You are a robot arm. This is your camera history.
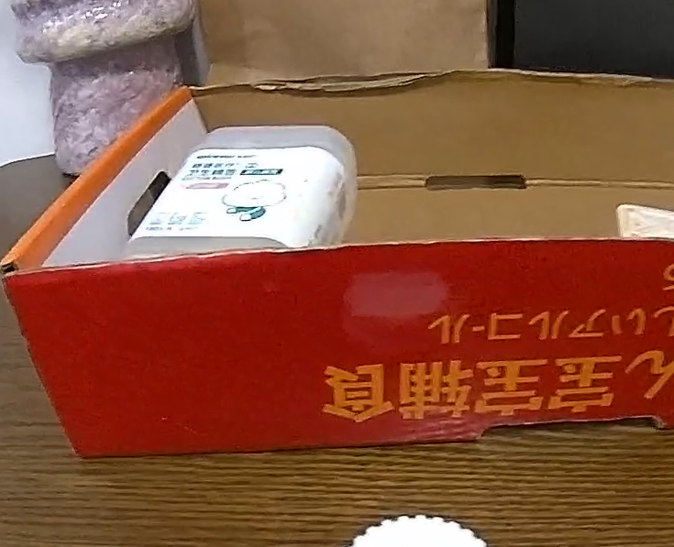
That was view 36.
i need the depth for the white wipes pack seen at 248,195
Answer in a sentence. The white wipes pack seen at 248,195 has a depth from the camera of 22.9 cm.
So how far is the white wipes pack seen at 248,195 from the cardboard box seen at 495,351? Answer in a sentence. Going straight from the white wipes pack seen at 248,195 to the cardboard box seen at 495,351 covers 9.7 cm.
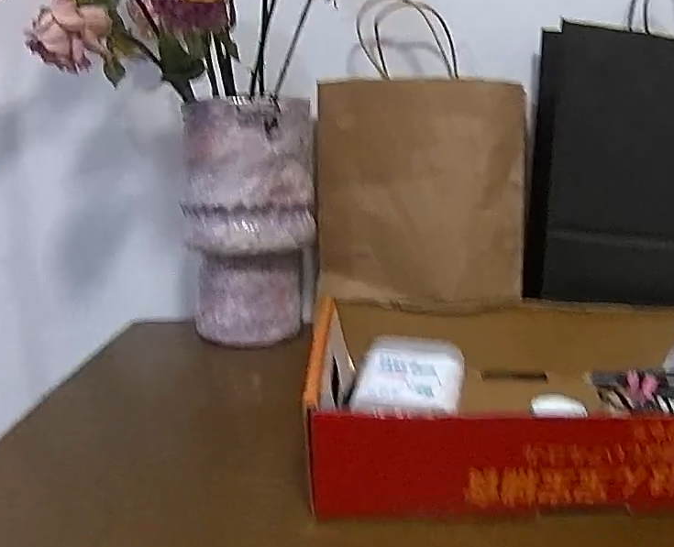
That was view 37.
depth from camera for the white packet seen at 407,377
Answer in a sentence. Looking through the camera, the white packet seen at 407,377 is about 42.3 cm away.
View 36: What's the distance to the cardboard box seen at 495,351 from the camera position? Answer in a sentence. The cardboard box seen at 495,351 appears at a camera distance of 18.8 cm.
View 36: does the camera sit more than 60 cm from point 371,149 No
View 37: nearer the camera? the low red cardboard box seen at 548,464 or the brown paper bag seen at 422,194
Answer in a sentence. Out of the low red cardboard box seen at 548,464 and the brown paper bag seen at 422,194, closest to the camera is the low red cardboard box.
